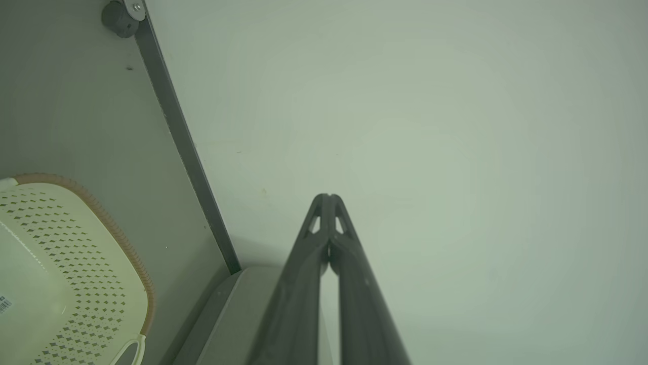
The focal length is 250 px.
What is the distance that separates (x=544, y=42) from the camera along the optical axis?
0.424 metres

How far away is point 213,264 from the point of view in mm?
813

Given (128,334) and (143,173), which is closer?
(128,334)

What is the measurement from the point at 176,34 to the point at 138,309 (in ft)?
1.790

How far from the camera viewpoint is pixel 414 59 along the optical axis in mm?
486

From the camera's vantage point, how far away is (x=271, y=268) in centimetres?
79.3

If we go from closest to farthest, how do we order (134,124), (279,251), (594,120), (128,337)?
(128,337), (594,120), (134,124), (279,251)

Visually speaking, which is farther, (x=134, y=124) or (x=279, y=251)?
(x=279, y=251)

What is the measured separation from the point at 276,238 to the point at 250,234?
80 mm

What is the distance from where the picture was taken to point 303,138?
599mm

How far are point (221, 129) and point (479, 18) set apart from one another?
22.99 inches

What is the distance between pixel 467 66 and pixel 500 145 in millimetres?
182

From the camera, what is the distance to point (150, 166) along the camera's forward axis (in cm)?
59.0

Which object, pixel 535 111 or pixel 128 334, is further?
pixel 535 111

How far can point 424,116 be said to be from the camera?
535 millimetres

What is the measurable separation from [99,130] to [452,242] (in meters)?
0.839

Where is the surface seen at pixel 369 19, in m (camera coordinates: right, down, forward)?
(0.087, -0.348, 0.475)

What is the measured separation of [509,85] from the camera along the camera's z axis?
1.549ft

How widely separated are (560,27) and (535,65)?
67 millimetres

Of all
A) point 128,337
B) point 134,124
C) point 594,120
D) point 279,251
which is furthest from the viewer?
point 279,251

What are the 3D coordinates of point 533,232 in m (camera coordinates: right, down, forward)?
(0.503, 0.089, 0.578)

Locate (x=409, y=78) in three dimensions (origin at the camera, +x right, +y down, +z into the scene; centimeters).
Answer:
(17.5, -24.1, 50.2)

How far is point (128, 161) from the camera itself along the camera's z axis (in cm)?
53.3
